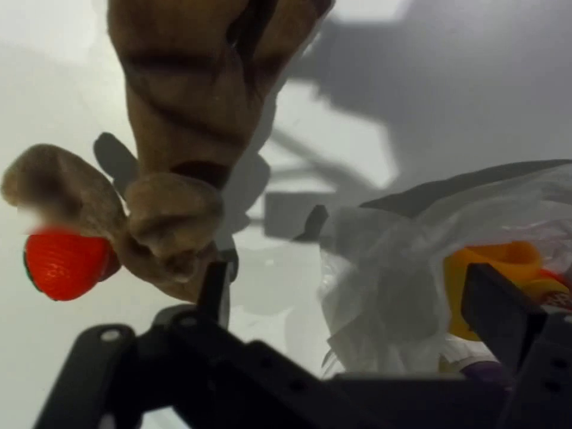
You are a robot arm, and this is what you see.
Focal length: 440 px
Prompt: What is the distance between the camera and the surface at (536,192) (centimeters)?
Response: 25.4 centimeters

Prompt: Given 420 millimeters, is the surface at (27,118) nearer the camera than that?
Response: yes

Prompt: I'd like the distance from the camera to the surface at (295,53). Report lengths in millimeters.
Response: 242 millimeters

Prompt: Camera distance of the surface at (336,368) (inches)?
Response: 12.0 inches

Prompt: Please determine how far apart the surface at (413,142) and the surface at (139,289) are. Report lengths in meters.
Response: 0.198 meters

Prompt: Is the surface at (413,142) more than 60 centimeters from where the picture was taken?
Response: no

